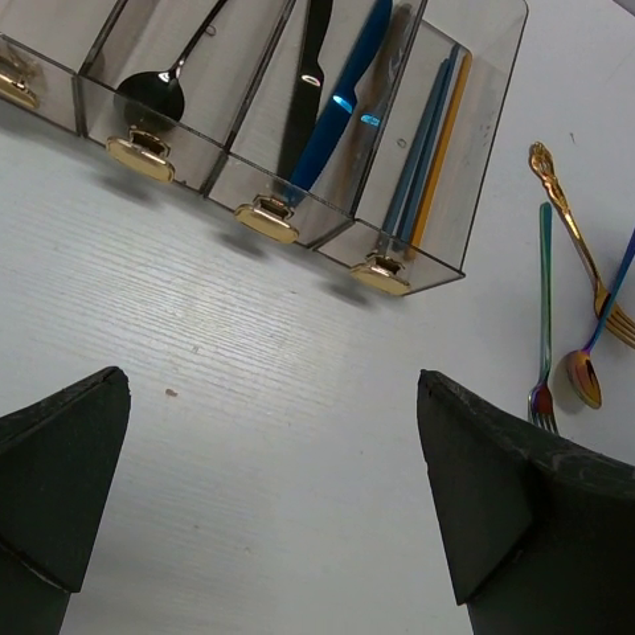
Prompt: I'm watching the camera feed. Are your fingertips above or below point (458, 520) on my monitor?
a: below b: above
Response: b: above

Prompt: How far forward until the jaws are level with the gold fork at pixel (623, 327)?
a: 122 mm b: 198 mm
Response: b: 198 mm

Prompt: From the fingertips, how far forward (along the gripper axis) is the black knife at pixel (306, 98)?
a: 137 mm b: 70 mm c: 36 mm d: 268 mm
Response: d: 268 mm

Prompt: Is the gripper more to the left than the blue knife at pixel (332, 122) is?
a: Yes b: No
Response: a: Yes

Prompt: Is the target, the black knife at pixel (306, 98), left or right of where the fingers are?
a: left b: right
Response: b: right

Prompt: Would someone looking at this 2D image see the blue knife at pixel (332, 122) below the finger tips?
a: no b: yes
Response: a: no

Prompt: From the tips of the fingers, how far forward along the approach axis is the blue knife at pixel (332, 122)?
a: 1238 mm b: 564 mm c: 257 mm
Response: c: 257 mm

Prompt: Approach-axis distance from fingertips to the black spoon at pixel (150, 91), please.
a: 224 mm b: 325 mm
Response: a: 224 mm

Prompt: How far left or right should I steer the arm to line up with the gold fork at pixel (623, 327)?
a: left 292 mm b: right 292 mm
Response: b: right 292 mm

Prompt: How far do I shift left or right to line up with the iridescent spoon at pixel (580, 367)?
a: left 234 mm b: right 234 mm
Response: b: right 234 mm

